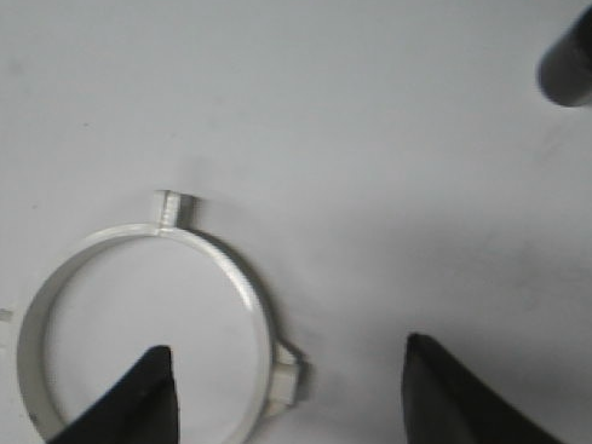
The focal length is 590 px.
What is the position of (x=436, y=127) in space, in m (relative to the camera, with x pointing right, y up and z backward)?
(0.062, 0.042, -0.267)

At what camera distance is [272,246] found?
0.27 meters

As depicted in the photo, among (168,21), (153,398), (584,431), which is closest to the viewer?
(153,398)

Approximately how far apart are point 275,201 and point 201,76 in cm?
6.8

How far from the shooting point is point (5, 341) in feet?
0.92

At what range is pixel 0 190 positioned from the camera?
0.29 m

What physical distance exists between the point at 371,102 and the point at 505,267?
0.09 metres

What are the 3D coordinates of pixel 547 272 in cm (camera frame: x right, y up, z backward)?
(10.9, -2.2, -26.1)

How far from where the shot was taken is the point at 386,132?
269mm

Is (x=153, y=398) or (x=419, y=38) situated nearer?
(x=153, y=398)

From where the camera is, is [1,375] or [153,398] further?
[1,375]

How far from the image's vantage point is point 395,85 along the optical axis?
26.9 cm

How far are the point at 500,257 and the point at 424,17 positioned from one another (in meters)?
0.11

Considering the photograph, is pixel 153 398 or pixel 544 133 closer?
pixel 153 398

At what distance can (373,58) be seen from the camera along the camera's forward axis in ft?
0.89

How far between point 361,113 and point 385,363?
0.11 meters

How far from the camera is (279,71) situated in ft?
0.90

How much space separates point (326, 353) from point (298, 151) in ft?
0.30

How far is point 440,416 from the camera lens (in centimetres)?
9.3

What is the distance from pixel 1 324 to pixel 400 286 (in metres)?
0.19

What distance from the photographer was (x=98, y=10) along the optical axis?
0.28 meters

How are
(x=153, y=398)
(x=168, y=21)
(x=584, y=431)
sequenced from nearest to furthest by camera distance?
(x=153, y=398) < (x=584, y=431) < (x=168, y=21)

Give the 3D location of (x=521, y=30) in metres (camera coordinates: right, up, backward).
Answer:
(0.098, 0.083, -0.264)
